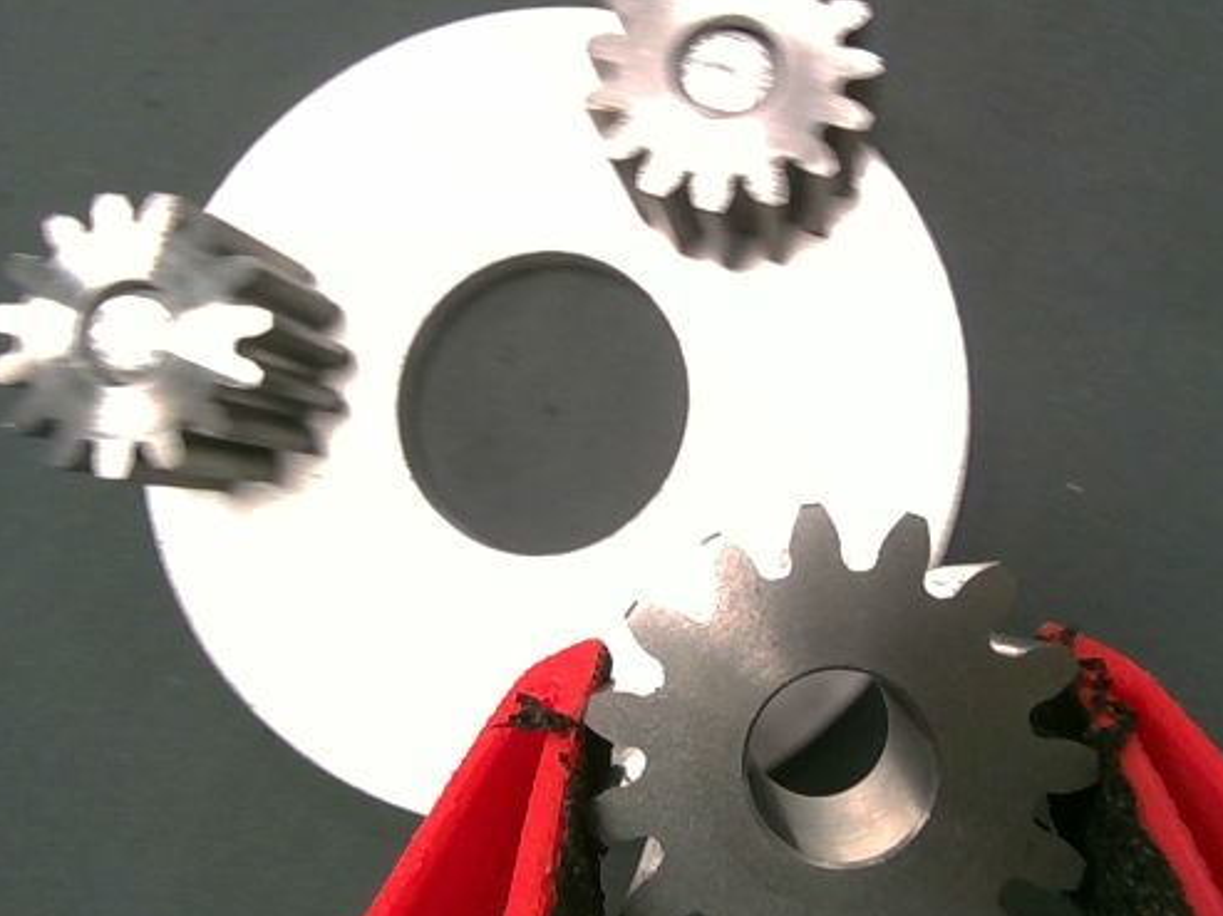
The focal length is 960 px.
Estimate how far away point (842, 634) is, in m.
0.077
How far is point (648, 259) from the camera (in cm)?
15.5
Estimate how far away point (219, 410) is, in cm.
13.0
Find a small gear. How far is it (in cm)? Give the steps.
Pixel: (733, 125)
Edges: (594, 61), (867, 126)
Span in pixels = √((867 − 594)² + (126 − 61)²) = 281 px
True span ≈ 3.9 cm
Depth = focal length × true span ÷ span in pixels = 960 × 3.9 ÷ 281 = 13.3 cm
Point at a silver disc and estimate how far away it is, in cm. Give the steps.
Pixel: (373, 629)
Edges: (162, 549), (898, 186)
Span in pixels = √((898 − 162)² + (549 − 186)²) = 821 px
True span ≈ 13.3 cm
Depth = focal length × true span ÷ span in pixels = 960 × 13.3 ÷ 821 = 15.6 cm
